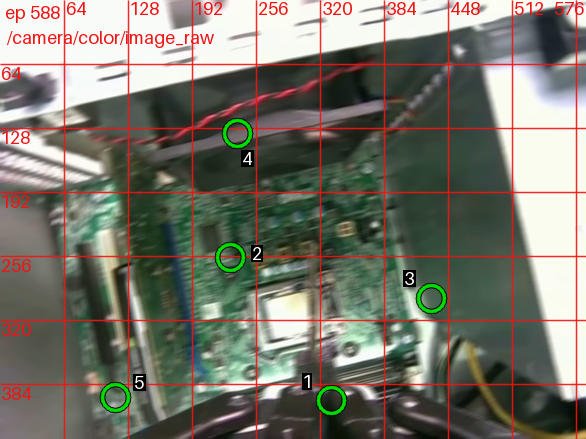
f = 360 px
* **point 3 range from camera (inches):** 9.7
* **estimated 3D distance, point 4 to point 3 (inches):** 7.2
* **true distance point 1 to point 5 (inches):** 9.0
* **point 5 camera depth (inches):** 10.5
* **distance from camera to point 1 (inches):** 4.1
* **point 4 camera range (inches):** 5.2
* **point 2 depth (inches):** 10.7
